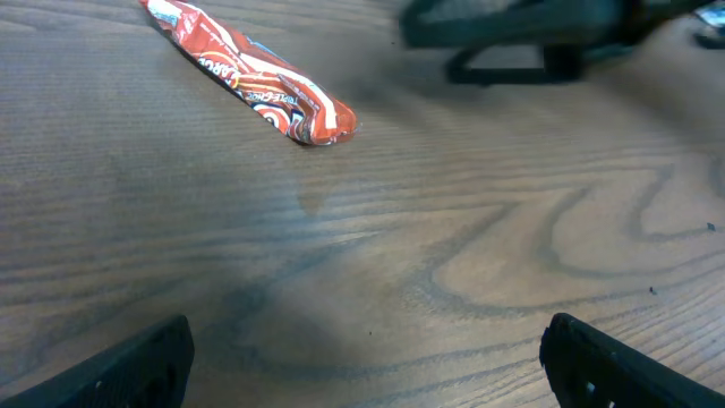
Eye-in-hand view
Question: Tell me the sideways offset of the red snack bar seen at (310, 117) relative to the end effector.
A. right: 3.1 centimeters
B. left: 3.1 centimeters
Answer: B

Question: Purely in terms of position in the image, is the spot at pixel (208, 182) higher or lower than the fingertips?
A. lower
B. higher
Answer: B

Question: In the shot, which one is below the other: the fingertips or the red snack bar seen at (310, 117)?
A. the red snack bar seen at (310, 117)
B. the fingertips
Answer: B

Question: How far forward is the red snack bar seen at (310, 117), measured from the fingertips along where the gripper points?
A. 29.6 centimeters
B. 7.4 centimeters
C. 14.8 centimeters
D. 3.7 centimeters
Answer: C

